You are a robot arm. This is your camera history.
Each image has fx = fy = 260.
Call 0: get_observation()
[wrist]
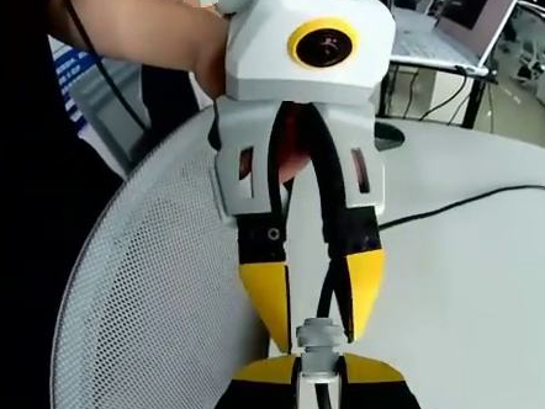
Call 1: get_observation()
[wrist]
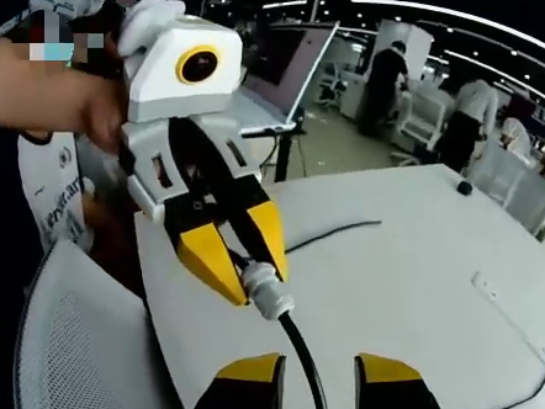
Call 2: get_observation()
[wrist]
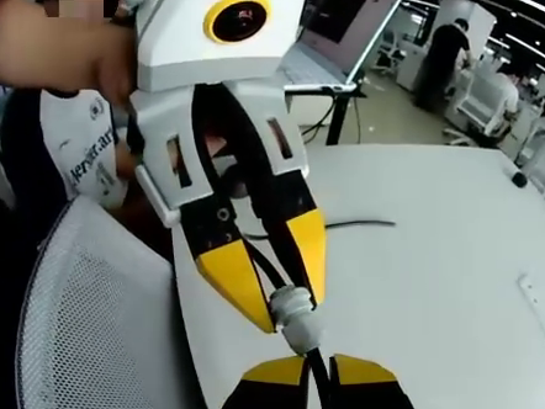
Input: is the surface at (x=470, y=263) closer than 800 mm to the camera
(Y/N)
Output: Y.
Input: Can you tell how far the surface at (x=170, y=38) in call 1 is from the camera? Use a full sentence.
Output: The estimated depth of the surface at (x=170, y=38) in call 1 from the camera is 106 mm.
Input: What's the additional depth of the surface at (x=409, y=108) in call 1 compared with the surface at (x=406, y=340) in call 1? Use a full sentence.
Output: Seen from the camera, the surface at (x=409, y=108) in call 1 lies further off than the surface at (x=406, y=340) in call 1 by about 2204 mm.
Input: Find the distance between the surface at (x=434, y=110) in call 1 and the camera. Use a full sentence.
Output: The image puts the surface at (x=434, y=110) in call 1 at a depth of 2259 mm.
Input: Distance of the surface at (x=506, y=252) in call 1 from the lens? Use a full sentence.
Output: The surface at (x=506, y=252) in call 1 lies at roughly 523 mm from the camera.
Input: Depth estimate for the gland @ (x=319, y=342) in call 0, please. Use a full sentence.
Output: The range from the camera to the gland @ (x=319, y=342) in call 0 is 101 mm.
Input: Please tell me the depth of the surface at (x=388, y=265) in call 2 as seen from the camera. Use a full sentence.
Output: The z-distance from the camera to the surface at (x=388, y=265) in call 2 is 348 mm.
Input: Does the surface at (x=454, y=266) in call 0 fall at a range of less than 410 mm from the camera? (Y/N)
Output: Y.
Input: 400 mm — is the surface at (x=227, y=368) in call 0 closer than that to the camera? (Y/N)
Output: Y.
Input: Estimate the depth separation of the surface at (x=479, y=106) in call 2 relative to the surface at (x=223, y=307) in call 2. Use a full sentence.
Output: Taking the surface at (x=223, y=307) in call 2 as the reference, the surface at (x=479, y=106) in call 2 is farther away by 1648 mm.
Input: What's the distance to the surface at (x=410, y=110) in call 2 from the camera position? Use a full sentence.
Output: The surface at (x=410, y=110) in call 2 has a depth from the camera of 2821 mm.
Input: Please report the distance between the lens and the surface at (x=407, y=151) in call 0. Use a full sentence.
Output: Along the camera's viewing axis, the surface at (x=407, y=151) in call 0 is 401 mm out.
